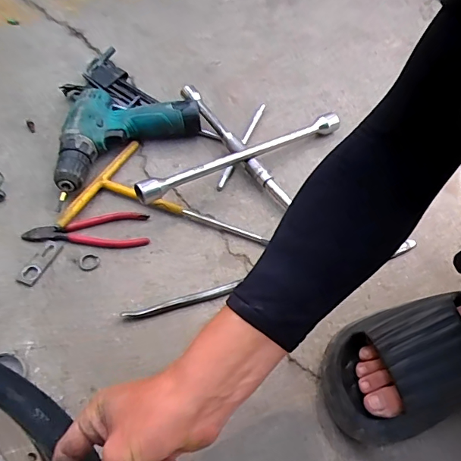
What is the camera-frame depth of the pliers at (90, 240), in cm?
54.3
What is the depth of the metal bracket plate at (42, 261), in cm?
51.5
